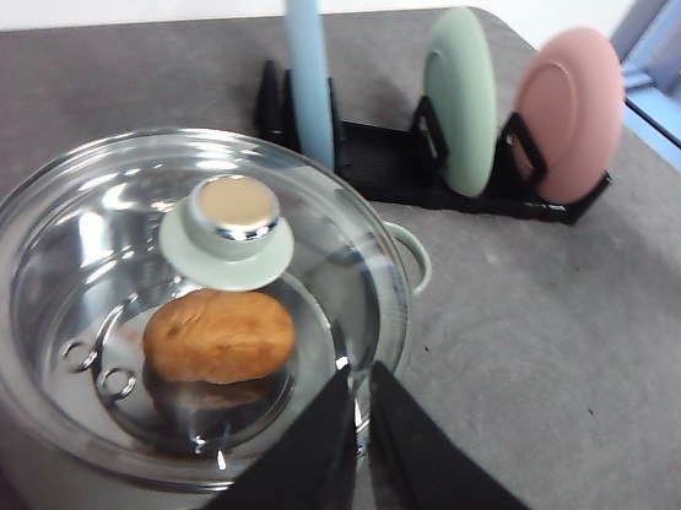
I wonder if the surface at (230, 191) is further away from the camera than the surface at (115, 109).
No
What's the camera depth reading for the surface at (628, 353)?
58.4 cm
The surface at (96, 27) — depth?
67.9 cm
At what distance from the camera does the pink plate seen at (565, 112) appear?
59.0 cm
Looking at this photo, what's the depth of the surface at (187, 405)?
38.5 cm
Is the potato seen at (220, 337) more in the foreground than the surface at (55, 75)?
Yes
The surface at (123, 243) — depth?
39.8 cm
